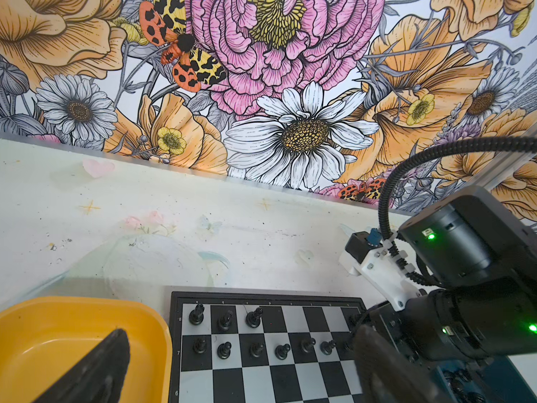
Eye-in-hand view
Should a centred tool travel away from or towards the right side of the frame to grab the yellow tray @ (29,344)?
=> Away from.
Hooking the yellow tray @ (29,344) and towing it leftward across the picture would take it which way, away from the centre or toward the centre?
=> Away from the centre.
